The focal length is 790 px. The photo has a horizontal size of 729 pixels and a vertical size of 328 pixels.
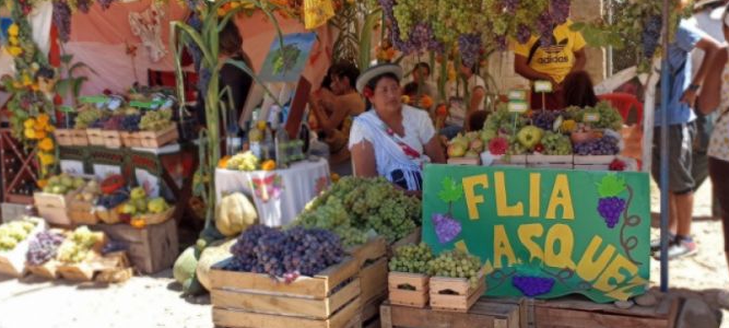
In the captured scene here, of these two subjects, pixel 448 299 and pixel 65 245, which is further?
pixel 65 245

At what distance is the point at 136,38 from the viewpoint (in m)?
8.40

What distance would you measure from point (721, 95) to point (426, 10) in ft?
6.61

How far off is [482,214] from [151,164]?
3491 millimetres

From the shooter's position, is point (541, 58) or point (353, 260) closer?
point (353, 260)

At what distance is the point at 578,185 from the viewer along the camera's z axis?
14.5ft

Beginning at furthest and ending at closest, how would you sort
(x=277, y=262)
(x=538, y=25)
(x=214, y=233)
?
(x=214, y=233)
(x=538, y=25)
(x=277, y=262)

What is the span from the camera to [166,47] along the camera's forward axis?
8.37 metres

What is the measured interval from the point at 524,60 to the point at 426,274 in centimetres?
337

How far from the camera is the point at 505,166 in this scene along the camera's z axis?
467 cm

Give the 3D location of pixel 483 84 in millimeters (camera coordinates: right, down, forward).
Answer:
(1276, -847, 8373)

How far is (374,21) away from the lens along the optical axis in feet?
22.7

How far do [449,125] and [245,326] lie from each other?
3635mm

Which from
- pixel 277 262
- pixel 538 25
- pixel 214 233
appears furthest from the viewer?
pixel 214 233

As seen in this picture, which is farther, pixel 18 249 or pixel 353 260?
pixel 18 249

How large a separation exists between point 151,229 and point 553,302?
3797 millimetres

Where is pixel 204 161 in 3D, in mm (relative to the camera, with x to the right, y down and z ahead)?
(-1391, -22, 6944)

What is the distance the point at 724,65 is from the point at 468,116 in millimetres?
2703

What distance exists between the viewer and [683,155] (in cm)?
619

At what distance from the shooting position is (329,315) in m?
4.03

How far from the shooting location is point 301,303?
160 inches

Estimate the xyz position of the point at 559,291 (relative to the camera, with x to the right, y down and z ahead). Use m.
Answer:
(1.11, 0.73, 4.42)

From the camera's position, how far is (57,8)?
7600 millimetres
